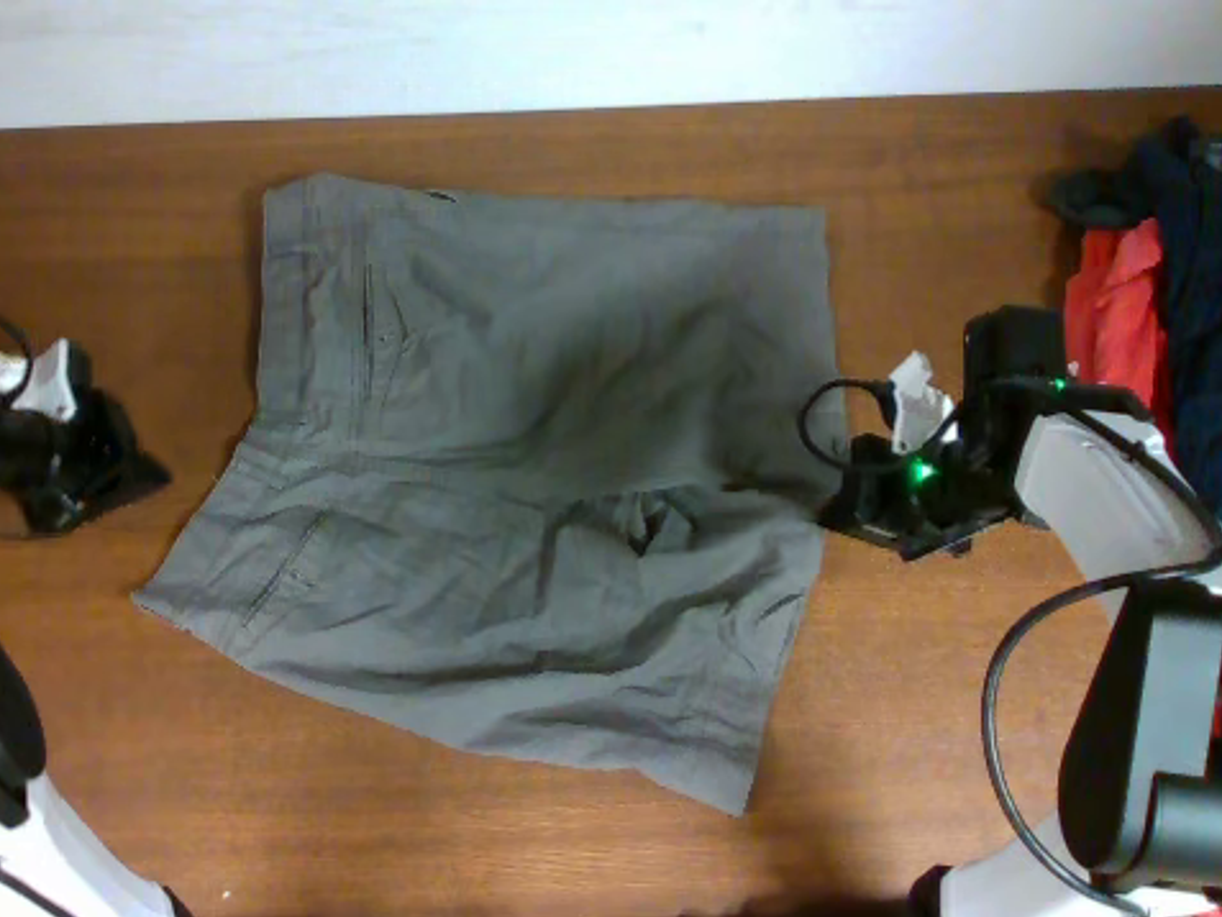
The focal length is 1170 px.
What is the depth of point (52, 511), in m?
0.83
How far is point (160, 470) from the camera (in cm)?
90.5
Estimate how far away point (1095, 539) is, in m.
0.57
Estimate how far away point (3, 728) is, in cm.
50.3
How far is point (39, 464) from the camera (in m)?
0.78
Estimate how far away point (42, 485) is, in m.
0.79
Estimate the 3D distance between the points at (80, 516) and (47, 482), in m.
0.05
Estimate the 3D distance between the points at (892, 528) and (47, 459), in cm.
57.5
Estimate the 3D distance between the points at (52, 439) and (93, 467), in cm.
3.9
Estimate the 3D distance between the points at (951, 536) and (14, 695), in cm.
61.7
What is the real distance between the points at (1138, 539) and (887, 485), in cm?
28.6
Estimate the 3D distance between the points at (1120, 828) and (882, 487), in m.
0.37
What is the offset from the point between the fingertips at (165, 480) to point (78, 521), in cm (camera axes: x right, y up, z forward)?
-3.9, -2.8, -7.8
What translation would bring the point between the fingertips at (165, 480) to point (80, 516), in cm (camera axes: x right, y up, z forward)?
-3.6, -2.4, -8.3
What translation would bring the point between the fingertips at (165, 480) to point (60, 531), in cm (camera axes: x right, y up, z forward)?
-5.2, -3.5, -7.8
